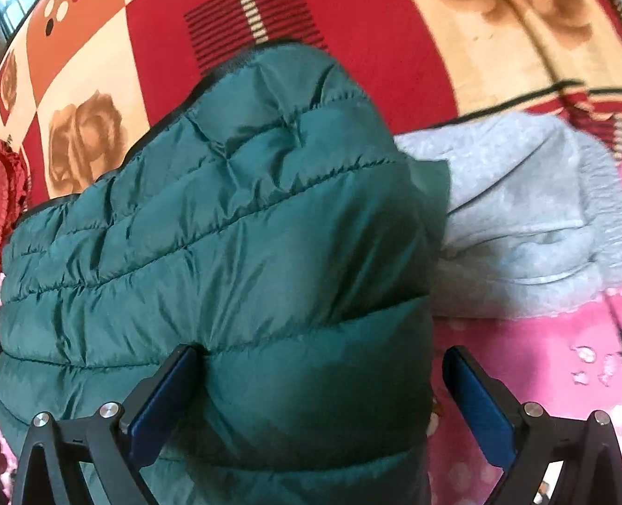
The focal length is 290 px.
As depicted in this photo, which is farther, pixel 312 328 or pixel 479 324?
pixel 479 324

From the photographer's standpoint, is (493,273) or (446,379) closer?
(446,379)

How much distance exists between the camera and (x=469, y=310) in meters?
0.148

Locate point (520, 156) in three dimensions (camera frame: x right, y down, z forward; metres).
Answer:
(0.132, -0.063, 0.140)

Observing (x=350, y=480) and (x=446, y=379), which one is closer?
(x=350, y=480)

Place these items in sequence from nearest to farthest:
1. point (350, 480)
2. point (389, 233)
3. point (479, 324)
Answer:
point (350, 480)
point (389, 233)
point (479, 324)

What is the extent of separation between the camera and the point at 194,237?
10.7 cm

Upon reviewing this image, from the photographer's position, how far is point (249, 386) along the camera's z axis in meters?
0.079

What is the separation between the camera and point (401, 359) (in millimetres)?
75

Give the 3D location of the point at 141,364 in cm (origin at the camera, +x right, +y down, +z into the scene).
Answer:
(-6.9, 4.4, 9.5)

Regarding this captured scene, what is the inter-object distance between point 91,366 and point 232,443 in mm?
87

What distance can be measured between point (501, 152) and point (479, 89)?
7.9 cm

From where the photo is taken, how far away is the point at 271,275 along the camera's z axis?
3.47 inches

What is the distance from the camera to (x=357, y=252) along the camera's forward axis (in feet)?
0.281

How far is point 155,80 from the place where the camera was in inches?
8.73

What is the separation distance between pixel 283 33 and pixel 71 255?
9.12 inches

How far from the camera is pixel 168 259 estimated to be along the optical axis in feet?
0.352

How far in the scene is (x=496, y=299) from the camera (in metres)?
0.141

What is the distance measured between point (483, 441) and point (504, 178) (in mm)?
168

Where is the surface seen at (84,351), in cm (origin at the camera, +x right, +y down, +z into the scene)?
(-11.4, 4.8, 10.4)

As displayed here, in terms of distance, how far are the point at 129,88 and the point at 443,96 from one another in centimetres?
30.9

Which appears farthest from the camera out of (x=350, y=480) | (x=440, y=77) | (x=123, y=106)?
(x=123, y=106)

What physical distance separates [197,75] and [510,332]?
320 millimetres
